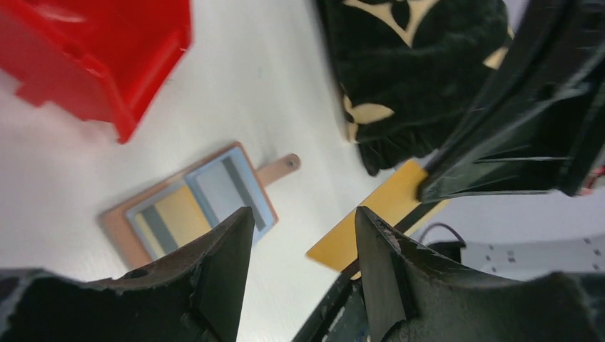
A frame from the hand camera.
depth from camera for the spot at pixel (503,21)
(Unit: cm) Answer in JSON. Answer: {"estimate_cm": 47.6}
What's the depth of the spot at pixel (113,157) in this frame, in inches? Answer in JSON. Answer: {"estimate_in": 9.2}
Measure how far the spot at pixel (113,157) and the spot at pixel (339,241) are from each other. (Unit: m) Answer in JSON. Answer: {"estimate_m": 0.182}
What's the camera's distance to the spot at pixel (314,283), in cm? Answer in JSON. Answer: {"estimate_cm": 40.6}
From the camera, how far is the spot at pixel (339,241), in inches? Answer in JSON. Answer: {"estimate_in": 7.2}
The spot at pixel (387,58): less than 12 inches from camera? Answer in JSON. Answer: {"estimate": false}
